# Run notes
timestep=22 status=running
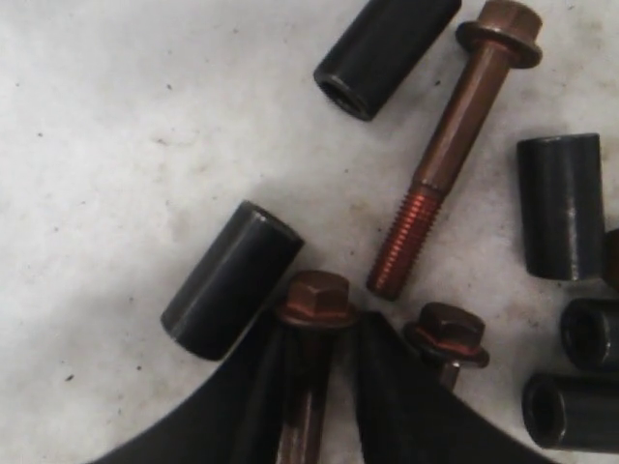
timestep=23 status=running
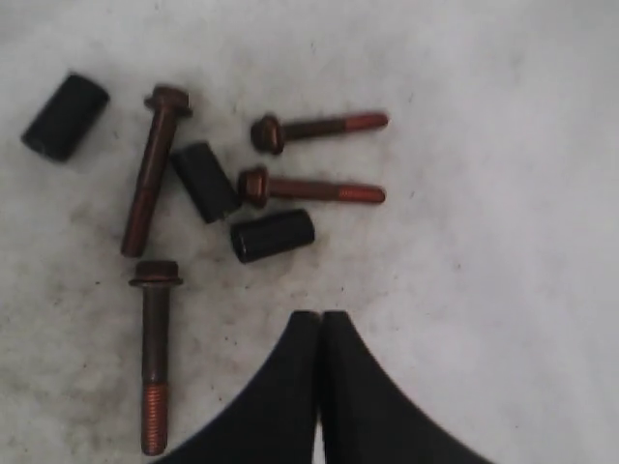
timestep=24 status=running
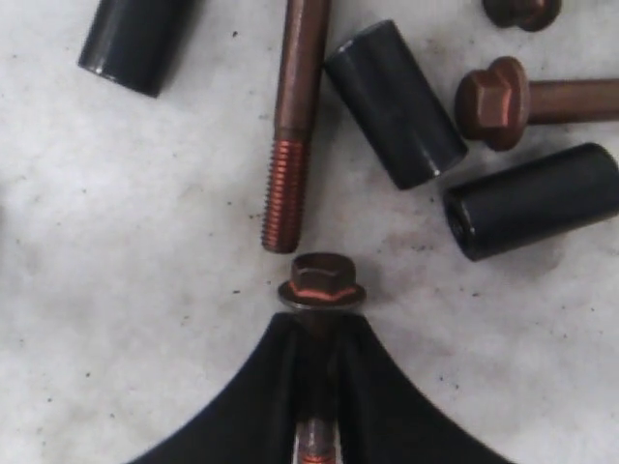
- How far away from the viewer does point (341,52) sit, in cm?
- ~9.9 centimetres
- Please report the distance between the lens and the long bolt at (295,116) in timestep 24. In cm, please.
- ~10.4 centimetres
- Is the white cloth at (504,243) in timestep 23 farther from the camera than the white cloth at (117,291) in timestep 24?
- yes
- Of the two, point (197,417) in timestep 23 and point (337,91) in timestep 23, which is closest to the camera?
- point (197,417) in timestep 23
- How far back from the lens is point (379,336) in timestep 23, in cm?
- ~23.1 centimetres
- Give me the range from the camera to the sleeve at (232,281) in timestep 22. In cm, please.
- ~10.0 centimetres
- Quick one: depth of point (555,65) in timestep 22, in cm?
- ~11.8 centimetres
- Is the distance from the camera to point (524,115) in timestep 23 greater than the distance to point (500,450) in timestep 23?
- yes
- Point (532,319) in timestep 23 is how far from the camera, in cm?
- ~26.7 centimetres
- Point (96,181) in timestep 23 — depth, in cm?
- ~19.5 centimetres
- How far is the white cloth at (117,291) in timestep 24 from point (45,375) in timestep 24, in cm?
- ~2.9 centimetres
